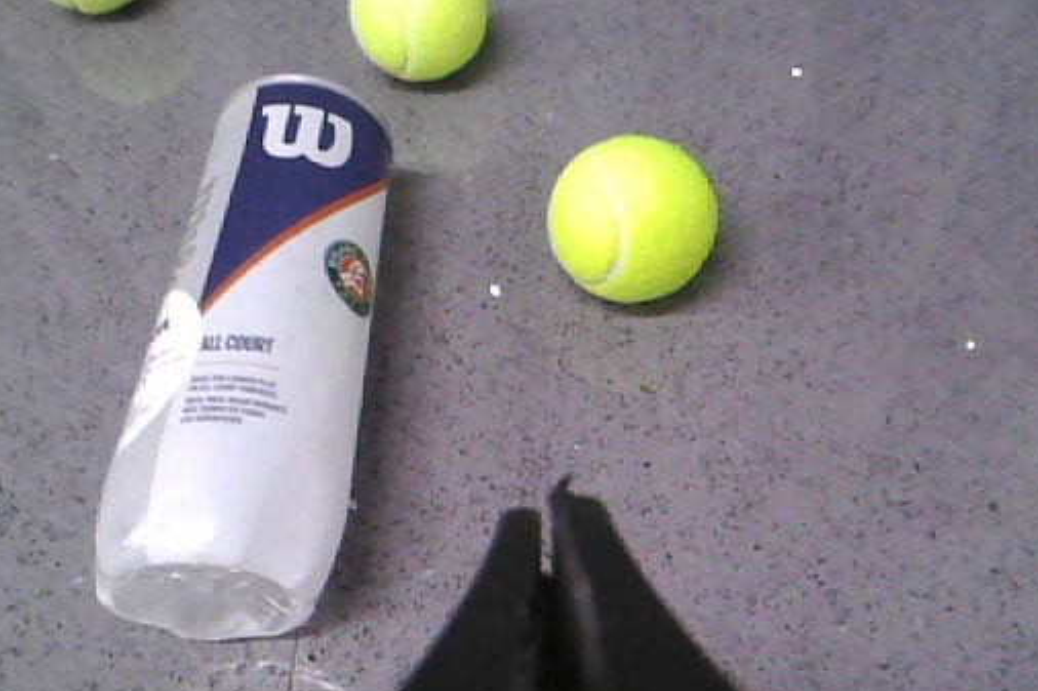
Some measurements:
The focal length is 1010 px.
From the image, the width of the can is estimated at 0.07 metres.
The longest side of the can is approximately 0.21 metres.
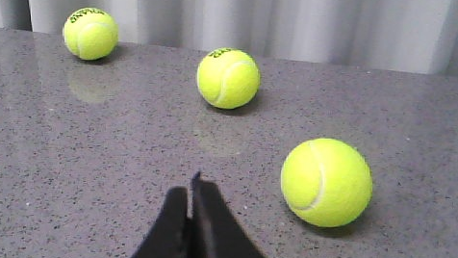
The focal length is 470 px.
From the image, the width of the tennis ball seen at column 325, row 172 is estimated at 0.07 metres.
